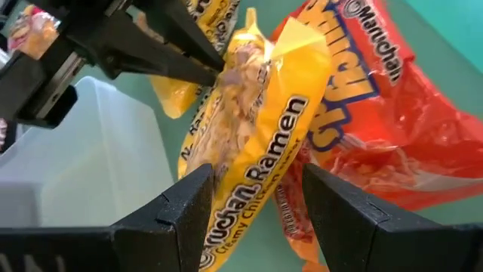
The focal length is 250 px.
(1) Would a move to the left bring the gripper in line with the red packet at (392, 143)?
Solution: No.
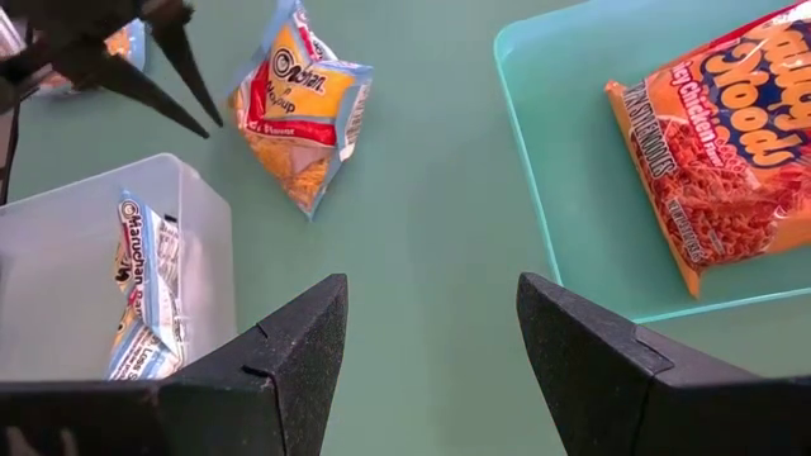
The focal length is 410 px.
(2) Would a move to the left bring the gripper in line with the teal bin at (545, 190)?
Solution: No.
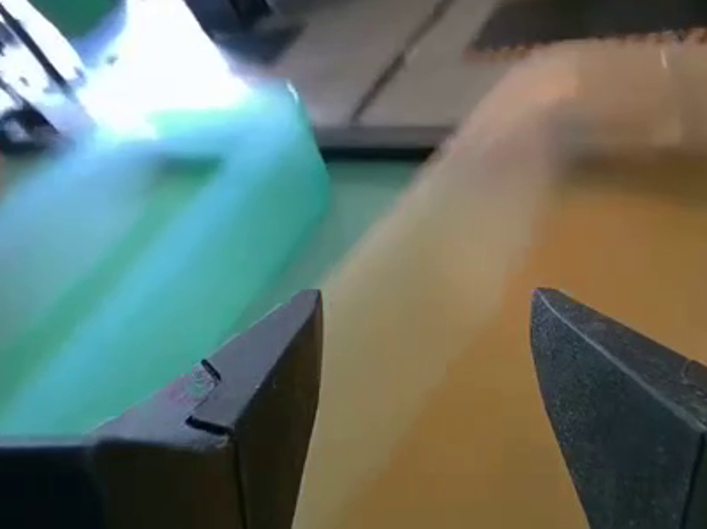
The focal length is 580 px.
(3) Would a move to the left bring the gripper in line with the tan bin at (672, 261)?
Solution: No.
